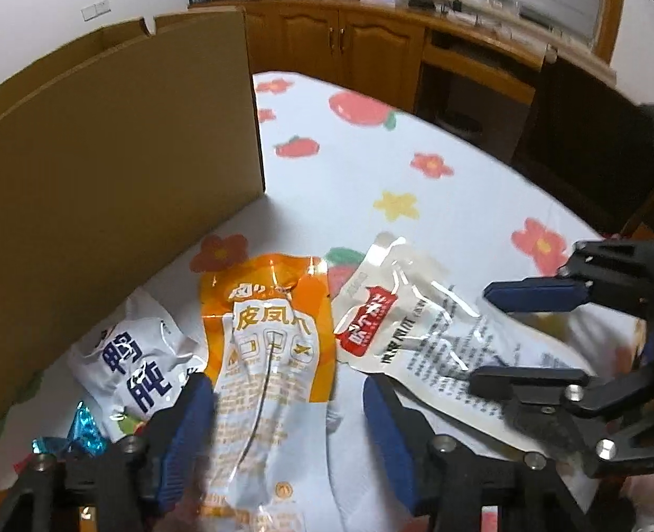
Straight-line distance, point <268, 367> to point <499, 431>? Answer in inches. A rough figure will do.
4 inches.
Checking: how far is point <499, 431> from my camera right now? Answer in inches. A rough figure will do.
5 inches.
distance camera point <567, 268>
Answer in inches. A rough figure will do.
5 inches.
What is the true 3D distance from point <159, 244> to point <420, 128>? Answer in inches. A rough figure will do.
10 inches.
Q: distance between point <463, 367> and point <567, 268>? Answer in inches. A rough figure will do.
3 inches.
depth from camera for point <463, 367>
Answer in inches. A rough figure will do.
5 inches.
